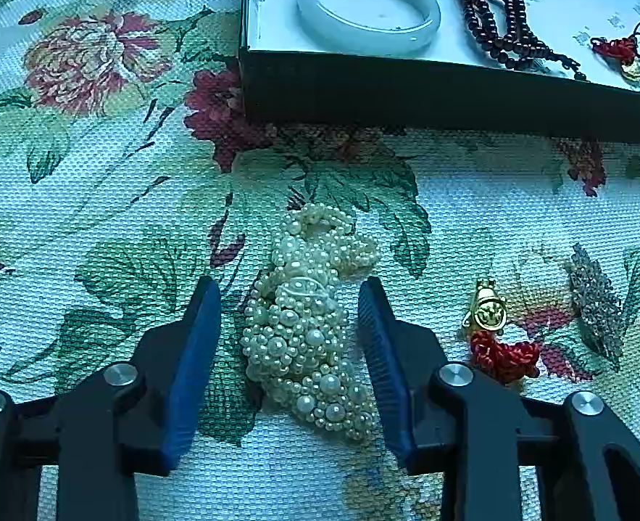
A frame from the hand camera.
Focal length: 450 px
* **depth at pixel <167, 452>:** 0.07 m
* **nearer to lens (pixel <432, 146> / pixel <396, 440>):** pixel <396, 440>
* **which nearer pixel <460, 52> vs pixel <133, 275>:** pixel <133, 275>
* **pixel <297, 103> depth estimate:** 0.15 m
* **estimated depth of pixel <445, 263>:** 0.14 m
